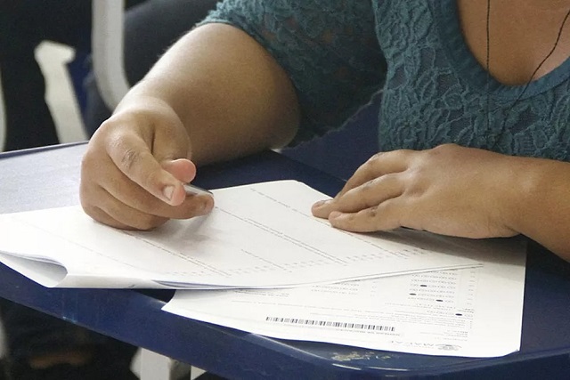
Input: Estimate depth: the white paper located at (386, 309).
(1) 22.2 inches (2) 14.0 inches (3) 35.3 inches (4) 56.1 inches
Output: 3
